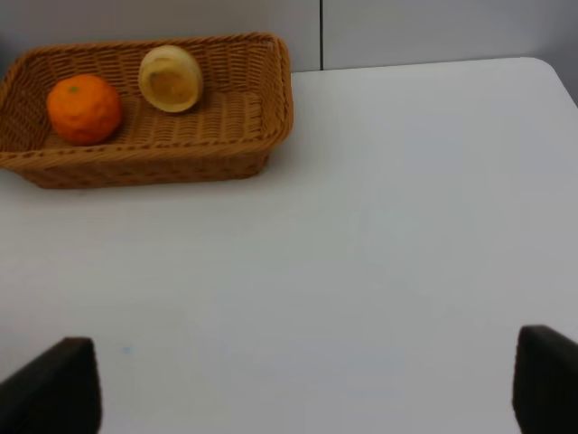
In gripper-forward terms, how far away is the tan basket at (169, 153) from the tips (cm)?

36.2 cm

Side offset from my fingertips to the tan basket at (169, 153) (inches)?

left by 4.2 in

